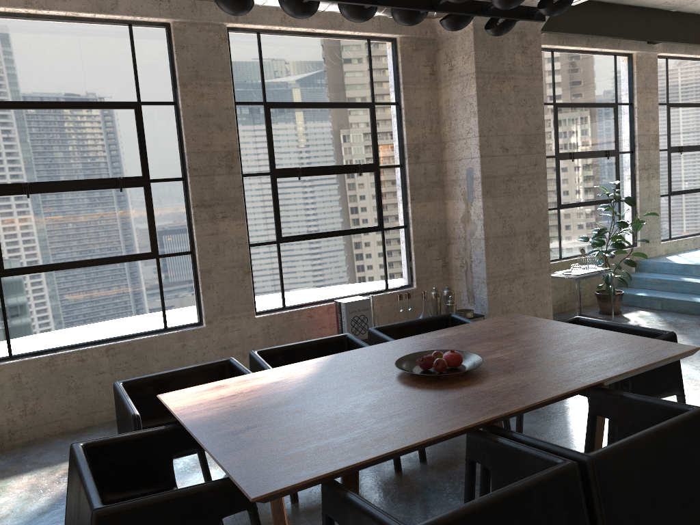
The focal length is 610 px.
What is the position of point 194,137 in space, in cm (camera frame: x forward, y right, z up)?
(506, -130, 105)

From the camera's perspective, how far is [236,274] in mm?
5325

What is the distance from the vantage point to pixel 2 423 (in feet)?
14.7

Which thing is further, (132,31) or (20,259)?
(132,31)

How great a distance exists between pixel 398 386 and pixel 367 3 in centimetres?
174

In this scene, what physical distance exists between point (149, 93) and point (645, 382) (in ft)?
13.6

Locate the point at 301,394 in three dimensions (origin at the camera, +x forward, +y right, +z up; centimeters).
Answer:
(282, -23, -61)

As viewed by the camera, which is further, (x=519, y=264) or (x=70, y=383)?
(x=519, y=264)

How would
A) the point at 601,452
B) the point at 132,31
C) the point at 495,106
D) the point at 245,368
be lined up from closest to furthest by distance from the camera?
1. the point at 601,452
2. the point at 245,368
3. the point at 132,31
4. the point at 495,106

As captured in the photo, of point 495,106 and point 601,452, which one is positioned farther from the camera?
point 495,106

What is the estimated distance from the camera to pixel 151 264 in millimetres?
5026

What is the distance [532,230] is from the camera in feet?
20.7

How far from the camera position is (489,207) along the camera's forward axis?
236 inches

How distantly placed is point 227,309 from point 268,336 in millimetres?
479

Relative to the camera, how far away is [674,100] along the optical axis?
8.43 m

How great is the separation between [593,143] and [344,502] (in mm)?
6857

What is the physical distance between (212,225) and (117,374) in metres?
1.43

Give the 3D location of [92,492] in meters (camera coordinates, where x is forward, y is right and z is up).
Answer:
(2.05, -0.87, -0.78)

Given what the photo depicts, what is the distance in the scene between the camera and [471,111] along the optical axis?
233 inches

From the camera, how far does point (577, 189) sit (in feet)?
24.8

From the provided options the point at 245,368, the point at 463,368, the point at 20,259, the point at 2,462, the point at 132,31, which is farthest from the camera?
the point at 132,31

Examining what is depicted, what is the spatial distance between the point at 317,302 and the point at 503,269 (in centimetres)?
192

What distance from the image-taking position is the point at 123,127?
4850mm
